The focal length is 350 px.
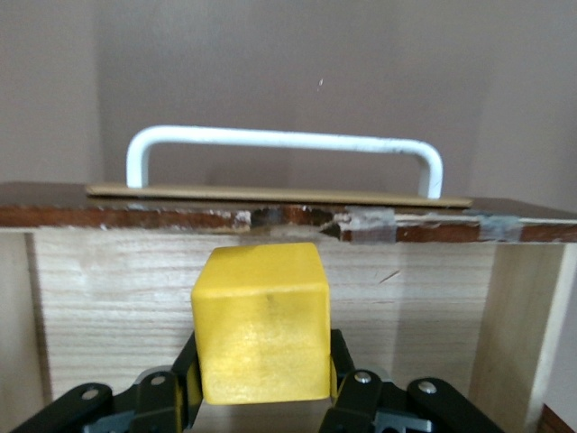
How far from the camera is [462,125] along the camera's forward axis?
1.115 feet

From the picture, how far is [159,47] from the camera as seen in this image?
0.953 feet

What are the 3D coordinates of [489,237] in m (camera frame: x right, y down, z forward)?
(0.092, 0.009, 0.161)

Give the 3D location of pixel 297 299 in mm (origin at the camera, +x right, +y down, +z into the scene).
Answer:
(2, 29, 125)

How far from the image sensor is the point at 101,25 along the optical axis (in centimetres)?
28.1

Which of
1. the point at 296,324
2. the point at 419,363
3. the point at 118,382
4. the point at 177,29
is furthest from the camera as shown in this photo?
the point at 177,29

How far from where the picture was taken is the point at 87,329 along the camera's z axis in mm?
220

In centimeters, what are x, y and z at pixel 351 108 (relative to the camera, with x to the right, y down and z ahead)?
(5.6, -10.1, 32.3)

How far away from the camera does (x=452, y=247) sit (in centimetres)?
23.4

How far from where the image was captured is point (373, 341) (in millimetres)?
246

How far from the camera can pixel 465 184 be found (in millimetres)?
357

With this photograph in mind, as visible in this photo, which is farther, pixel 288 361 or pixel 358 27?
pixel 358 27

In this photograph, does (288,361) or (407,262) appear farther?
(407,262)

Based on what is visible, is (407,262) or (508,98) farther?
(508,98)

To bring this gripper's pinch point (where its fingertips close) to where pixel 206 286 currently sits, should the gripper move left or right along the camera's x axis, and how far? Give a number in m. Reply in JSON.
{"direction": "left", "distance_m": 0.020}

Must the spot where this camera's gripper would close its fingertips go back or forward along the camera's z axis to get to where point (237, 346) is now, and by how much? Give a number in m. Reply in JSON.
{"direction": "back", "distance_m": 0.036}

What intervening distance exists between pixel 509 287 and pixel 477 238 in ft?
0.311

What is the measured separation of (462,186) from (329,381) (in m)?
0.293

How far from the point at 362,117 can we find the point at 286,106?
0.239 ft

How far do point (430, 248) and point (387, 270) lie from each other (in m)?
0.032

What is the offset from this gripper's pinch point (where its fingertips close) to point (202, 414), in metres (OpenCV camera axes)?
(-0.052, 0.080, 0.083)

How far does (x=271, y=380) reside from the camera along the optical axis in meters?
0.131

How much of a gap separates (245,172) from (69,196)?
0.181 meters

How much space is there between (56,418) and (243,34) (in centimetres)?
29.2

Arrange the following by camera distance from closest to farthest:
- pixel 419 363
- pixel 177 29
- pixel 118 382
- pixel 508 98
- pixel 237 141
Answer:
pixel 237 141
pixel 118 382
pixel 419 363
pixel 177 29
pixel 508 98

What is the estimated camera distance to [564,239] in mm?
165

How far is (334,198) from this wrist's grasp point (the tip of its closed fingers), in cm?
7.9
